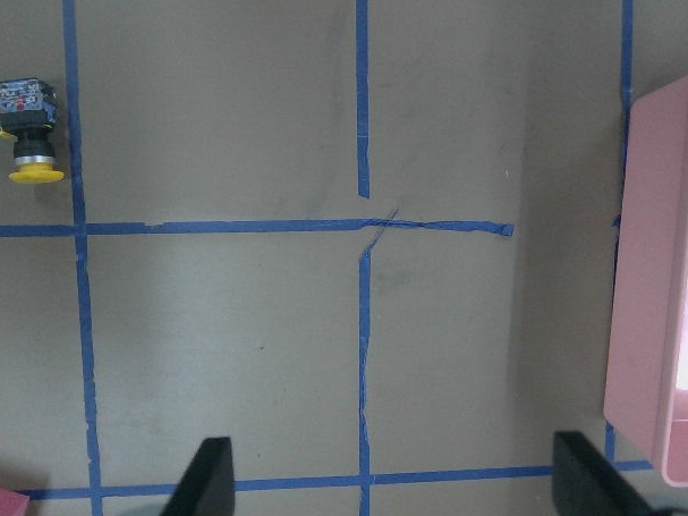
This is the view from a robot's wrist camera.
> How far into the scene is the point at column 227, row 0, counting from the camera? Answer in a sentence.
Measured from the camera, the point at column 227, row 0 is 44.2 cm away.
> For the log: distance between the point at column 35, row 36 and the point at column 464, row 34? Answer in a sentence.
Between the point at column 35, row 36 and the point at column 464, row 34, the distance is 36.1 cm.
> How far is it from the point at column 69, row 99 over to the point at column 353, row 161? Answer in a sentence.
The point at column 69, row 99 and the point at column 353, row 161 sit about 24.4 cm from each other.
